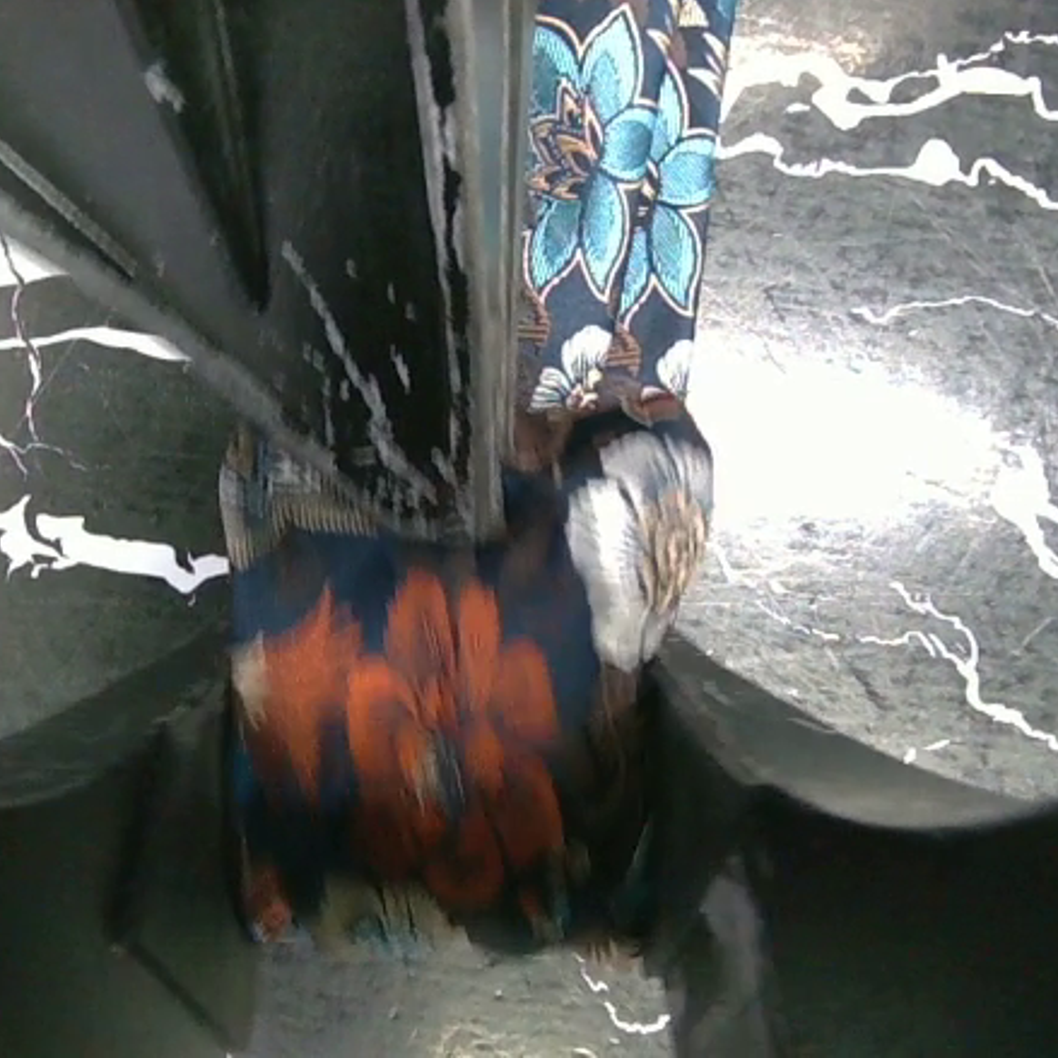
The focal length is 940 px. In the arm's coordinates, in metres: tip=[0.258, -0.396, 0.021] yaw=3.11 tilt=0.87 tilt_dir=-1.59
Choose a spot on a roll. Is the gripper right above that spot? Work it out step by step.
Roll: pixel (430, 721)
Spot straight below the gripper: (456, 610)
Error right in the picture ≈ -0.002 m
Error up in the picture ≈ -0.006 m
Picture right, in the arm's axes = (cos(yaw), sin(yaw)) = (cos(3.11), sin(3.11)) = (-1.000, 0.032)
Picture up, in the arm's axes = (-sin(yaw), cos(yaw)) = (-0.032, -1.000)
Move = error right × picture right + error up × picture up = -0.002 × (-1.000, 0.032) + (-0.006) × (-0.032, -1.000) = (0.002, 0.006) m
New position = tip + move = (0.258, -0.396) + (0.002, 0.006) = (0.260, -0.390) m
Distance to move = √(0.002² + 0.006²) = 0.006 m
Lined up (within 0.02 m)? 0.006 < 0.02, so yes
